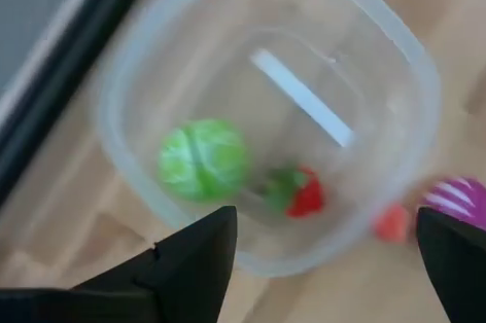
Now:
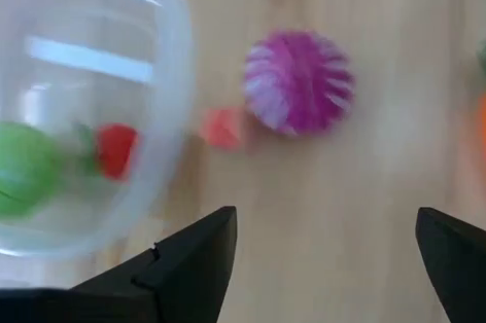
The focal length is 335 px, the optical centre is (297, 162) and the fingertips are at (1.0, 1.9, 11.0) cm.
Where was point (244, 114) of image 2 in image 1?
[413, 220]
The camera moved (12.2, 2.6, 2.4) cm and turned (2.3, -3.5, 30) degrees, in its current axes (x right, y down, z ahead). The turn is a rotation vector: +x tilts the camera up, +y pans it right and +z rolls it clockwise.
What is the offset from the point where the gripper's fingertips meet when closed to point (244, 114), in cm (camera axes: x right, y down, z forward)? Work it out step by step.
In image 1: (413, 220)
Lens distortion: small
Without the rotation = (413, 220) rotated by (-2.3, 3.5, -30) degrees = (454, 162)
Parallax in x = 454 - 244 = 210 px
Pixels from centre = 454 - 297 = 157 px
Depth = (focal length * move right - pixels from centre * move ahead) / parallax = (335 * 12.2 - 157 * 2.4) / 210 = (4087 - 376.8) / 210 = 3710.2 / 210 = 17.7 cm
Right of the camera = (x - centre x) * depth / focal length = (244 - 297) * 17.7 / 335 = -2.8 cm
Down from the camera = (y - centre y) * depth / focal length = (114 - 162) * 17.7 / 335 = -2.5 cm
From the fingertips = (right, down, depth) - fingertips = (-2.8, -2.5, 17.7) - (1.0, 1.9, 11.0) = (-3.8, -4.4, 6.7) cm
Would closing now pinch that exact spot? no
